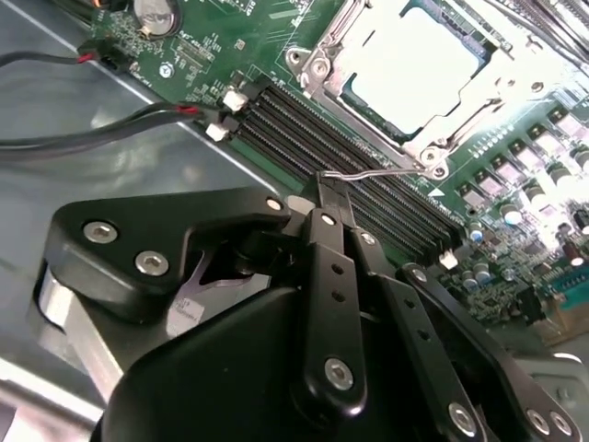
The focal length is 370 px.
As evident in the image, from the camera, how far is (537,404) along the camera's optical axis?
8.2cm

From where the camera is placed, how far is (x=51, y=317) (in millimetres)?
75

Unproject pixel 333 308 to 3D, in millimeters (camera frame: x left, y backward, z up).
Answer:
(-9, -79, -19)

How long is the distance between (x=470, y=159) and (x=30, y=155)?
0.19m

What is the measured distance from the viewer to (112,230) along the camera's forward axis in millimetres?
75

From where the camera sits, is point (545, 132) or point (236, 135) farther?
point (236, 135)

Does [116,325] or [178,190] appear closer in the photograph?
[116,325]

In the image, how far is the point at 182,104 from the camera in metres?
0.17

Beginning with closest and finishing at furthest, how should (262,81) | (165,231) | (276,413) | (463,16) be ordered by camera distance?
(276,413)
(165,231)
(463,16)
(262,81)

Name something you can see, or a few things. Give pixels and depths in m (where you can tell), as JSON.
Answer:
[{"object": "cpu cover", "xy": [368, 115], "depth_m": 0.174}, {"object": "thin wire locking lever", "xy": [390, 172]}]

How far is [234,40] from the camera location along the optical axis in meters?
0.17

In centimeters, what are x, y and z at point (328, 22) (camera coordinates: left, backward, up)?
(-1.5, -16.1, 8.7)

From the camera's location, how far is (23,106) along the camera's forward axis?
15.2cm

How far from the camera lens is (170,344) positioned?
64 millimetres

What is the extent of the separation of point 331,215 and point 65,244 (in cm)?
8.2

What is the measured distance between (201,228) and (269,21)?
12.1 cm

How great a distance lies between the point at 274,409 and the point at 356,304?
0.107 ft

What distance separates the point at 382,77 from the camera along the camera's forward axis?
0.530 feet
